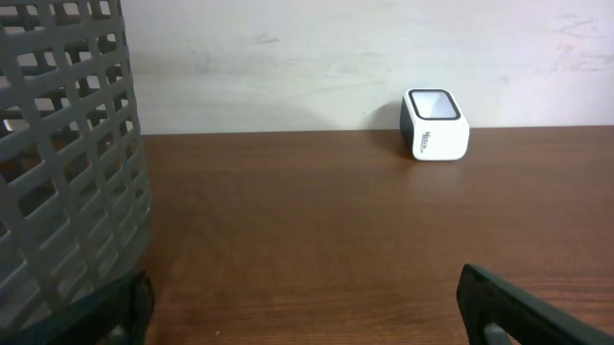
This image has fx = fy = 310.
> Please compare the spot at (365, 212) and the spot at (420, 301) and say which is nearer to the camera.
The spot at (420, 301)
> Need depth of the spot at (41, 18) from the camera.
Roughly 17.7 centimetres
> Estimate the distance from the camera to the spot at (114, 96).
Roughly 25.6 centimetres
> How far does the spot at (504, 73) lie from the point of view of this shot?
Roughly 59.2 centimetres
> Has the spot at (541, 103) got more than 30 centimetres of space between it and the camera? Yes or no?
Yes
